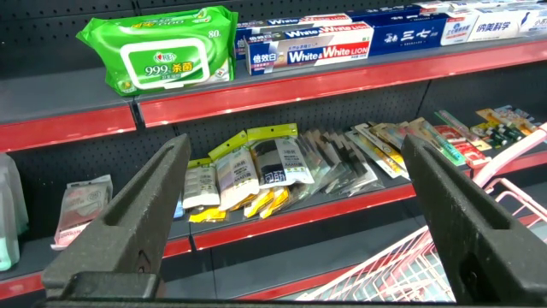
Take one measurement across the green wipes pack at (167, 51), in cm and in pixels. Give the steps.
Physical size ≈ 18.5 cm
Opposite edges: (101, 58), (233, 45)
Size in pixels = √((233 − 101)² + (58 − 45)²) = 133 px
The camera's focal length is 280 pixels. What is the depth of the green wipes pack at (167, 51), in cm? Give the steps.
Depth = focal length × physical size ÷ size in pixels = 280 × 18.5 ÷ 133 = 38.9 cm
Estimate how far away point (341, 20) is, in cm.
51.7
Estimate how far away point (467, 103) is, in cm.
103.8
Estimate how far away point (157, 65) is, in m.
0.411
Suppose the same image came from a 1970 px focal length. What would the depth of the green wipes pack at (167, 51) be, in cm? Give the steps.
Depth = focal length × physical size ÷ size in pixels = 1970 × 18.5 ÷ 133 = 274.0 cm
